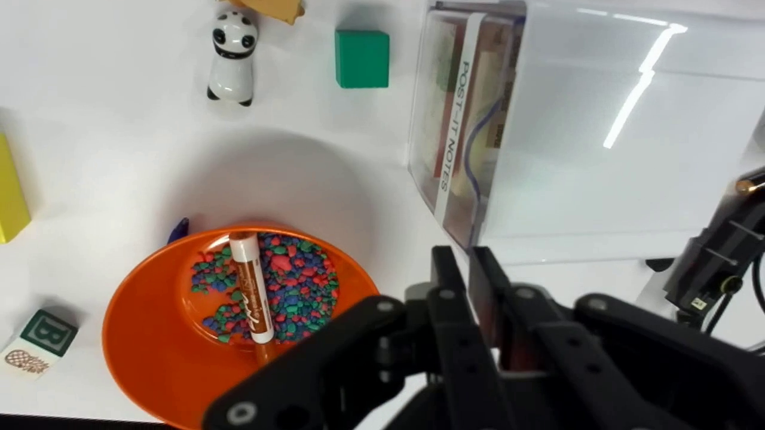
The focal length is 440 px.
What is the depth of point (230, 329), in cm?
36.2
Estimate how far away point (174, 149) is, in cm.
29.1
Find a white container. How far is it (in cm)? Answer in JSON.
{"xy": [615, 138], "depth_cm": 19.3}
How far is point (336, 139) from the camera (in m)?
0.310
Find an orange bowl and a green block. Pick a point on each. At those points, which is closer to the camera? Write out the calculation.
Orange bowl: pixel (149, 334), depth: about 30.7 cm
Green block: pixel (362, 60), depth: about 26.1 cm
Compare the depths: 26.1 < 30.7
Closer: green block
